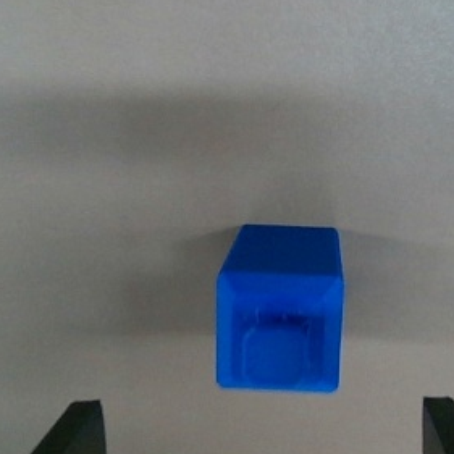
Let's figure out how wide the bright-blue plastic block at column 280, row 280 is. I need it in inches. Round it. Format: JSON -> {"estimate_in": 2}
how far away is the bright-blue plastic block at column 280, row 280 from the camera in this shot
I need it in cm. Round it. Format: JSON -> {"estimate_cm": 23}
